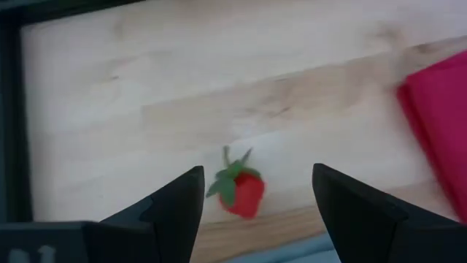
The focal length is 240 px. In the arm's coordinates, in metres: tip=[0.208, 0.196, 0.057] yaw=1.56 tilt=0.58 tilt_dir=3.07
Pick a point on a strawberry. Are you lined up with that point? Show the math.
Strawberry: at (238, 186)
Going straight down, the gripper lands at: (250, 179)
Error right in the image ≈ -0.007 m
Error up in the image ≈ -0.004 m
Image right, in the arm's axes = (cos(yaw), sin(yaw)) = (cos(1.56), sin(1.56)) = (0.011, 1.000)
Image up, in the arm's axes = (-sin(yaw), cos(yaw)) = (-1.000, 0.011)
Move = error right × image right + error up × image up = -0.007 × (0.011, 1.000) + (-0.004) × (-1.000, 0.011) = (0.004, -0.007) m
New position = tip + move = (0.208, 0.196) + (0.004, -0.007) = (0.212, 0.189) m
Length of the move = √(0.004² + (-0.007)²) = 0.008 m
Lined up (within 0.02 m)? 0.008 < 0.02, so yes
